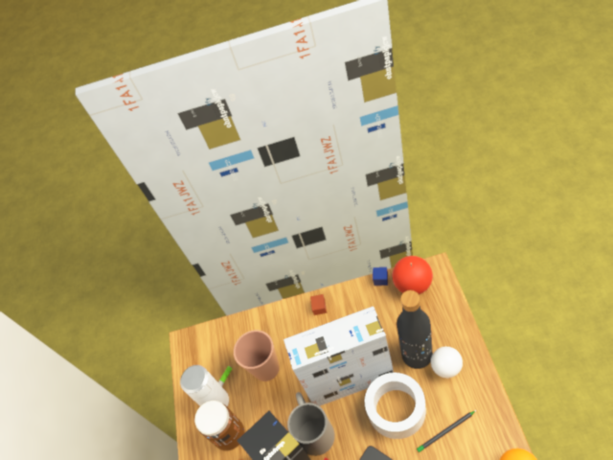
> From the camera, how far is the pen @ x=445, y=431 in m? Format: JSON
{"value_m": 1.054}
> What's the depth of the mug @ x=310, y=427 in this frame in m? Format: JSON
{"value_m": 1.110}
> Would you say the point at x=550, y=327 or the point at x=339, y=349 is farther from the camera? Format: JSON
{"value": "point at x=550, y=327"}
